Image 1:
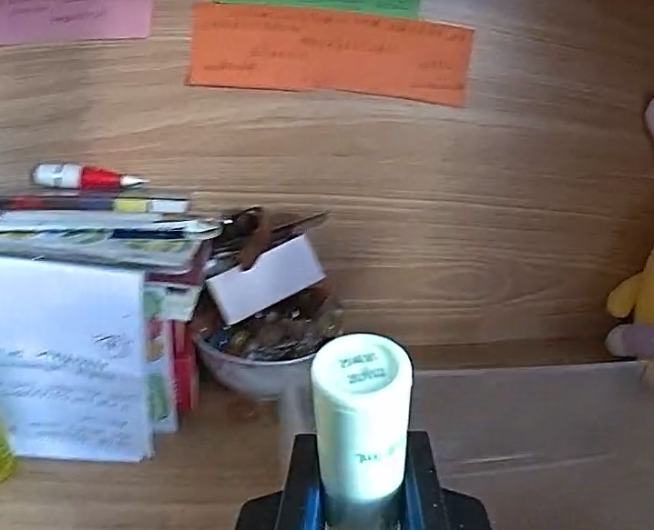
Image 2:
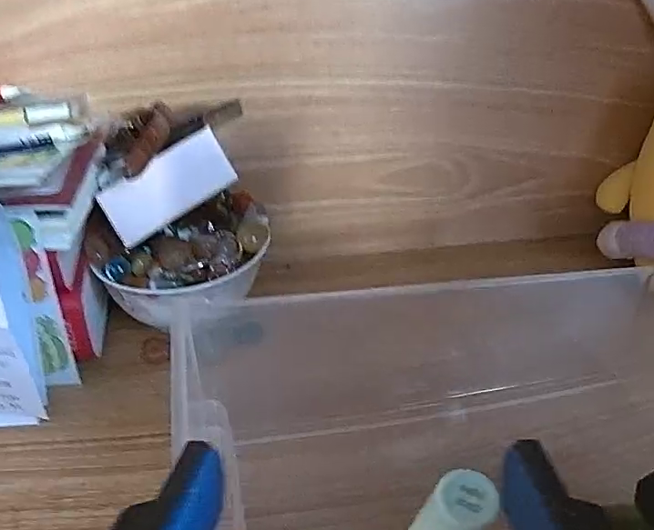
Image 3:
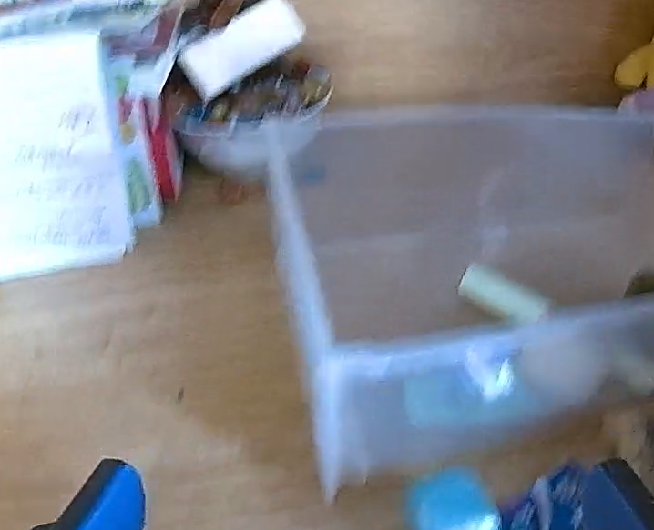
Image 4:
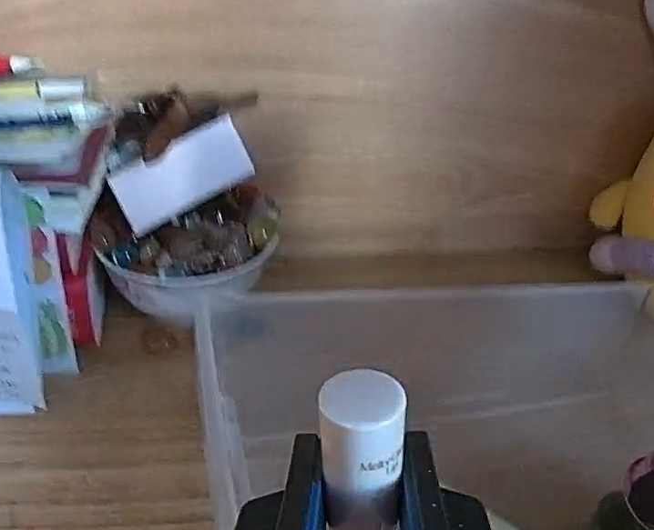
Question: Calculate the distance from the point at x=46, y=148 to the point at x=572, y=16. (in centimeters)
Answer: 35.2

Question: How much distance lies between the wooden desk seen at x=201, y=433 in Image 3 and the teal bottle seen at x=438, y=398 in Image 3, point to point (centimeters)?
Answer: 10.4

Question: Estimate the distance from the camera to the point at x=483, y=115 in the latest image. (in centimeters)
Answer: 38.6

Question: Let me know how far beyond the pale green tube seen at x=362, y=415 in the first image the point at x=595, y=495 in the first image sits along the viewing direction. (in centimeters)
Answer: 23.2

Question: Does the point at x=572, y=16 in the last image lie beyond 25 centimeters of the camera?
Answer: Yes.

